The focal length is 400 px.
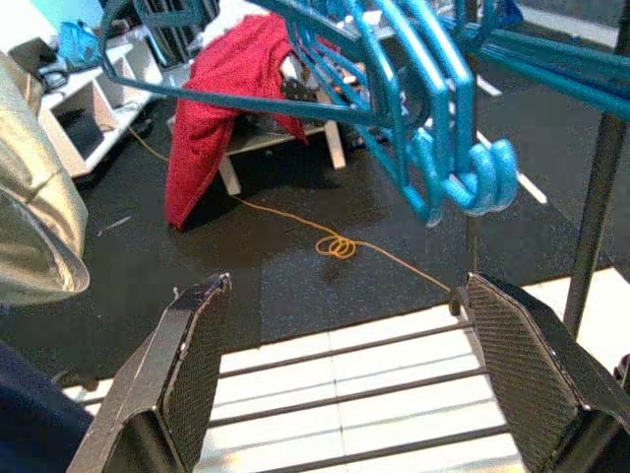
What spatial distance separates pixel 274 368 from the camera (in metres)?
0.965

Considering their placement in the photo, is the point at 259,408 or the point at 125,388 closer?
the point at 125,388

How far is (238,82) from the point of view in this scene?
1284 millimetres

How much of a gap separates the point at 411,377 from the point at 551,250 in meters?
0.507

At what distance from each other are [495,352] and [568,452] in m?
0.027

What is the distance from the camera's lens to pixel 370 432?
81.5cm

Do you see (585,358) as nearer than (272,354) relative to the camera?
Yes

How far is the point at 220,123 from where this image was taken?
127.5 cm

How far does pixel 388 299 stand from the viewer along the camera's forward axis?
1.038 m

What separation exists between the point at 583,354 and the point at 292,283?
3.604 ft

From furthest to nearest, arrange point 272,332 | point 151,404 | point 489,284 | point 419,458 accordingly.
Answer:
1. point 272,332
2. point 419,458
3. point 489,284
4. point 151,404

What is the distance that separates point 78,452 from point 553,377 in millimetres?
81

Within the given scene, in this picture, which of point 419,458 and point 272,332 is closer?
point 419,458

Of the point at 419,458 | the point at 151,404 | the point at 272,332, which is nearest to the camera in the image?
the point at 151,404

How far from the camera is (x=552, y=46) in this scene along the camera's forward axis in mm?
144

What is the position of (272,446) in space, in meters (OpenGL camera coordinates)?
(-0.086, -0.444, -0.830)

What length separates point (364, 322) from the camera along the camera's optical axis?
1.006 meters

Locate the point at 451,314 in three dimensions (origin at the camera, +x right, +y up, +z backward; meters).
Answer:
(0.333, -0.201, -0.975)

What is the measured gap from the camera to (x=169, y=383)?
0.072m

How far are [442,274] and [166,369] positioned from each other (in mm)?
1054

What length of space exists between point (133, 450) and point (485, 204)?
110 millimetres

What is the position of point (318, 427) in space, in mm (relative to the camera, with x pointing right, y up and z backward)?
(10, -409, -842)

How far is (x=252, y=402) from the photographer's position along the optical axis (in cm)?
91.3
